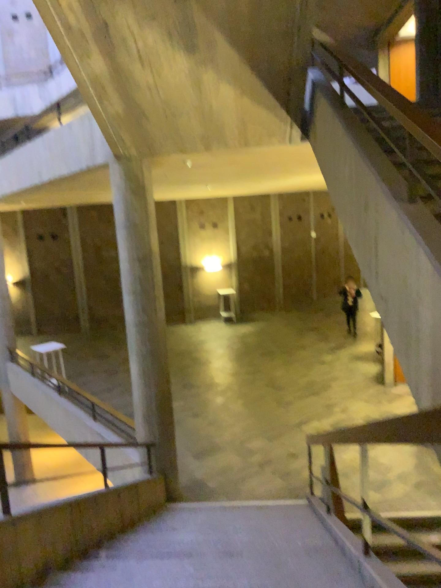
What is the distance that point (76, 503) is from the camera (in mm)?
3477

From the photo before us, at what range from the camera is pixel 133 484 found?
4.86 meters

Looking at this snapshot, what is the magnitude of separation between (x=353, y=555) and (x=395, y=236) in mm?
2168

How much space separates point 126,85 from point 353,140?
7.96 feet

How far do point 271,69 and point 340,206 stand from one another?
153 centimetres

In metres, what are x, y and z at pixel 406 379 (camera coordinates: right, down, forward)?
(0.96, 0.47, 2.50)

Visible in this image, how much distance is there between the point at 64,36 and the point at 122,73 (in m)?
0.60

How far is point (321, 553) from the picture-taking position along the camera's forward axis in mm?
3678

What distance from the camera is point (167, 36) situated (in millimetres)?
4238

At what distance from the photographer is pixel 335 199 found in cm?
439

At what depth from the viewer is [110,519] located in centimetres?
419

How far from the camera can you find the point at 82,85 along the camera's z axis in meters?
4.80

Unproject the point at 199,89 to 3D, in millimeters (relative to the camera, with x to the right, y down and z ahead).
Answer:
(-198, -1991, 4918)

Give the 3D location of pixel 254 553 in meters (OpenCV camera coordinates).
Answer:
(0.27, 2.03, 3.74)

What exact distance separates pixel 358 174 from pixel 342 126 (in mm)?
876

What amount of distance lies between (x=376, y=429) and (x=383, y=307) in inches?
42.1

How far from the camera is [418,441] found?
1893 mm

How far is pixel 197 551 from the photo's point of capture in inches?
151
